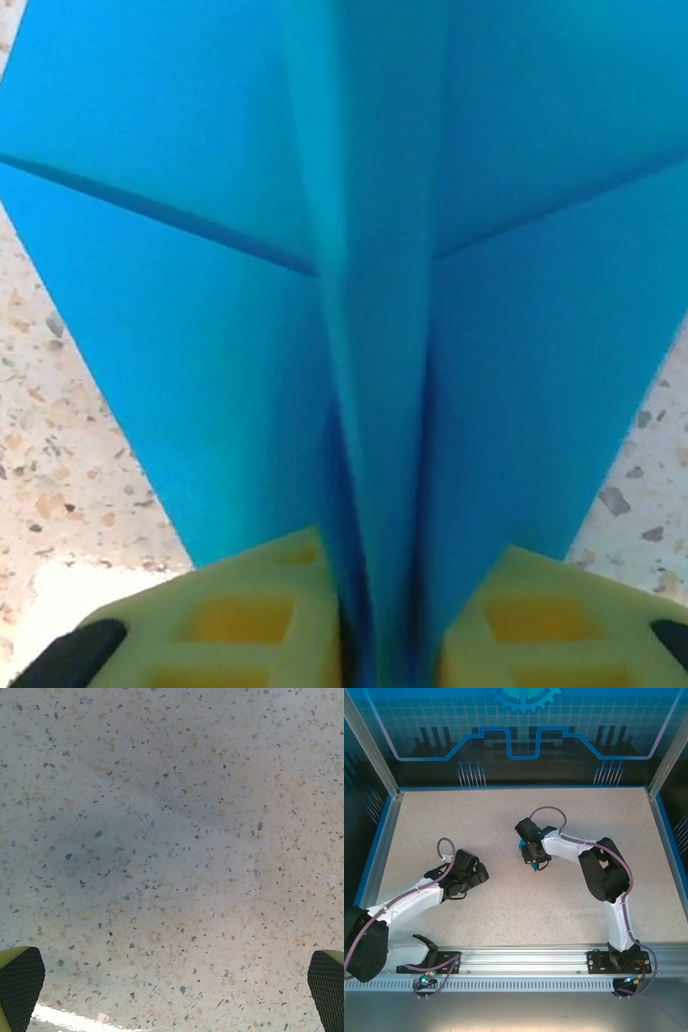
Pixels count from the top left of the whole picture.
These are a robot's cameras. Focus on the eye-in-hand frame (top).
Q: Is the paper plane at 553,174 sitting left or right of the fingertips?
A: Right, as far as I can tell.
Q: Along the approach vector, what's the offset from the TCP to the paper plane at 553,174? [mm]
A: Something like 14 millimeters.
